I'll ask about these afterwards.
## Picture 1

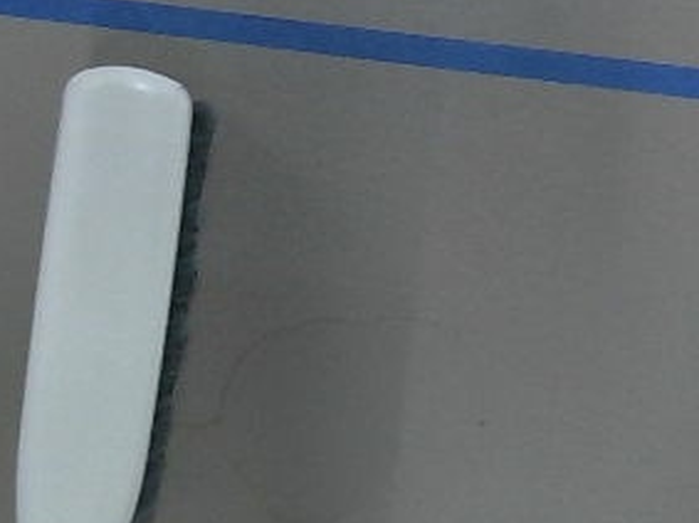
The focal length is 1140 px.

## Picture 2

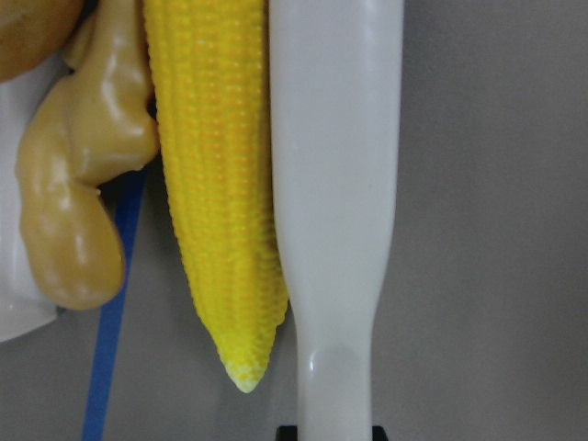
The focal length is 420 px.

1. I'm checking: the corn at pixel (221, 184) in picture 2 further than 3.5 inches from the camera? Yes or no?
yes
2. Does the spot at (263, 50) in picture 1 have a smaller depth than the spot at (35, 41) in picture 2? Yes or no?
no
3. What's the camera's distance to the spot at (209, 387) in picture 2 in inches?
8.1
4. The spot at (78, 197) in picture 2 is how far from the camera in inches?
6.0
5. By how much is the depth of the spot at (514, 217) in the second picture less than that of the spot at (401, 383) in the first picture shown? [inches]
7.4
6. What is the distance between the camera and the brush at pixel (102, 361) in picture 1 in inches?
13.6
